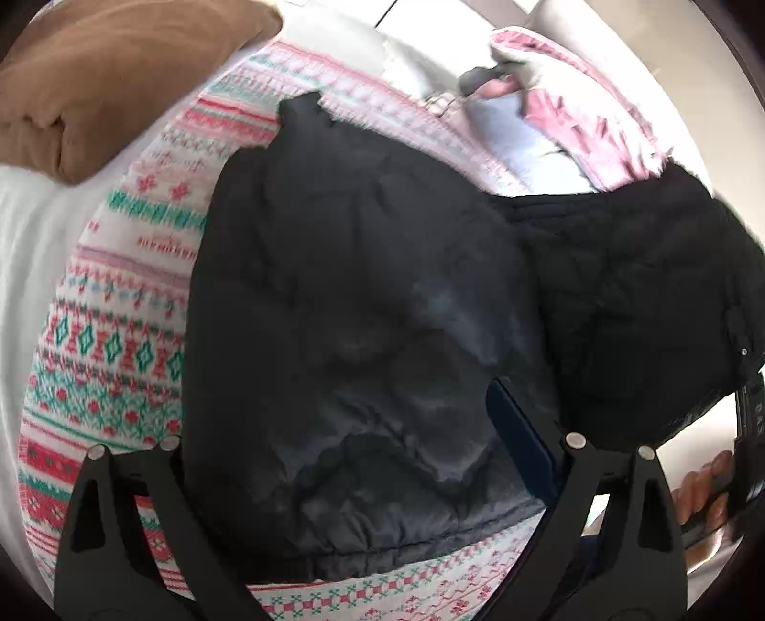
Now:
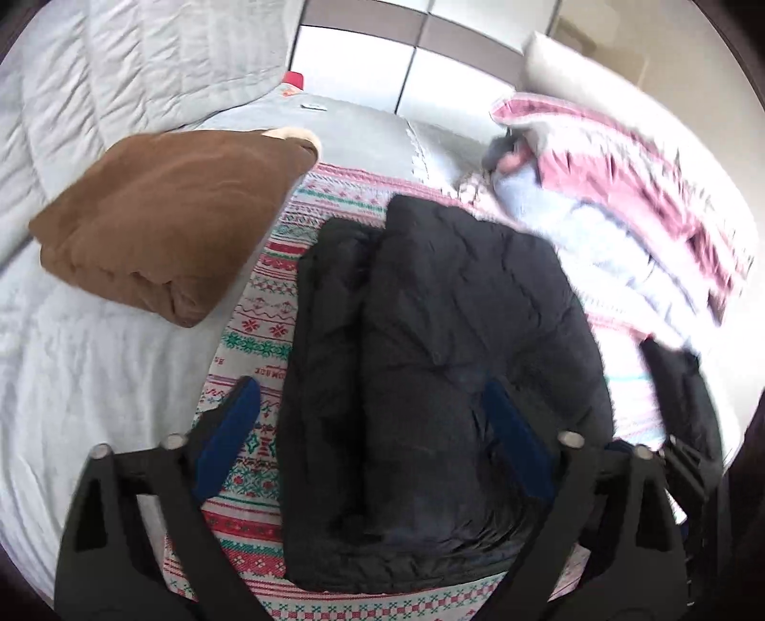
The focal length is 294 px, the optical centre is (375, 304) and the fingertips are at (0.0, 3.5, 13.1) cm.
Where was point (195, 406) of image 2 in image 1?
[53, 291]
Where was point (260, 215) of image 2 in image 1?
[195, 64]
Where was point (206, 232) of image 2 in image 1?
[123, 63]
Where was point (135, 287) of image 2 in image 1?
[25, 138]
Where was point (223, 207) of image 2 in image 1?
[153, 43]
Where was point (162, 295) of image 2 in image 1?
[50, 143]
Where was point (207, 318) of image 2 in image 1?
[96, 176]
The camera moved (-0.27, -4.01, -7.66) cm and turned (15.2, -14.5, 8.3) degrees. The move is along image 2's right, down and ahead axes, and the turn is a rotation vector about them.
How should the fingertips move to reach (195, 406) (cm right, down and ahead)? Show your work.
Same point in image 1: (53, 291)
Lens distortion: too large to triangulate
Depth by eye ≈ 20.5 cm
Right of the camera ≈ -15.2 cm
Down from the camera ≈ 8.7 cm
From the fingertips = (right, down, depth) − fingertips = (-15.2, 8.7, 20.5) − (0.0, 3.5, 13.1) = (-15.2, 5.2, 7.4) cm
Is that point where the fingertips would close? no
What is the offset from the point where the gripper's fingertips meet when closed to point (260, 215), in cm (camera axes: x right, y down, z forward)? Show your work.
Same point in image 1: (195, 64)
Lens distortion: too large to triangulate
Depth by eye ≈ 31.3 cm
Right of the camera ≈ -13.3 cm
Down from the camera ≈ -10.4 cm
From the fingertips = (right, down, depth) − fingertips = (-13.3, -10.4, 31.3) − (0.0, 3.5, 13.1) = (-13.3, -13.9, 18.2) cm
Is that point where the fingertips would close? no
